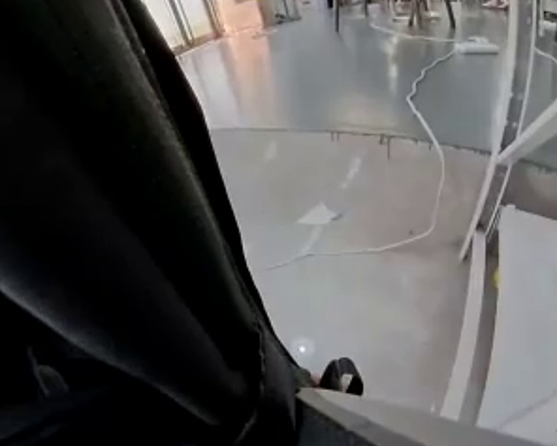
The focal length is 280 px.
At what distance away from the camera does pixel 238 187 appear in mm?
1124

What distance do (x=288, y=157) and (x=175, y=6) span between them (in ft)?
13.799

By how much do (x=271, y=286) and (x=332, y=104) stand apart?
664 mm

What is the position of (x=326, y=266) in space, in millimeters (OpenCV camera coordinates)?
(142, 124, 836)

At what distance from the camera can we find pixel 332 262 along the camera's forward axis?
84.6cm

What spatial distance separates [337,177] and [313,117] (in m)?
0.221

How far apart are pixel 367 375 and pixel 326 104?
866 mm

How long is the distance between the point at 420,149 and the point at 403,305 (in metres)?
0.392

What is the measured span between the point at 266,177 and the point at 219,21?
463.4cm

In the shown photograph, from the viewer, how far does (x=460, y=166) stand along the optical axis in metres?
0.685

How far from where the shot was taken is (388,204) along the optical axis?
0.848 metres

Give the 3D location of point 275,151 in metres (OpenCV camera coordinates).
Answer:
(-0.005, -0.239, 0.955)

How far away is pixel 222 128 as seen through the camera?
39.95 inches

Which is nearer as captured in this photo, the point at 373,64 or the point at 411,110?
the point at 411,110

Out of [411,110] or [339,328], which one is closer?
[339,328]

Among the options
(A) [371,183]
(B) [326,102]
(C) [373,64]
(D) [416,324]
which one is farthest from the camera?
(C) [373,64]

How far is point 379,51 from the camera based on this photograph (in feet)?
5.028

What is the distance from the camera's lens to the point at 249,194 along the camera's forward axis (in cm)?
112.1

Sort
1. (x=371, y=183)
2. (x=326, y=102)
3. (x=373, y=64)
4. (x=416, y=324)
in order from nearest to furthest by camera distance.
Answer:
(x=416, y=324), (x=371, y=183), (x=326, y=102), (x=373, y=64)

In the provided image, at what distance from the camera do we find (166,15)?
3405 millimetres

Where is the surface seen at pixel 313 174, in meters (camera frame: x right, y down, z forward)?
(0.113, -0.156, 0.931)

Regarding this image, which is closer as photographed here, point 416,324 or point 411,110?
point 416,324

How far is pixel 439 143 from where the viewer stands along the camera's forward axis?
0.693 metres
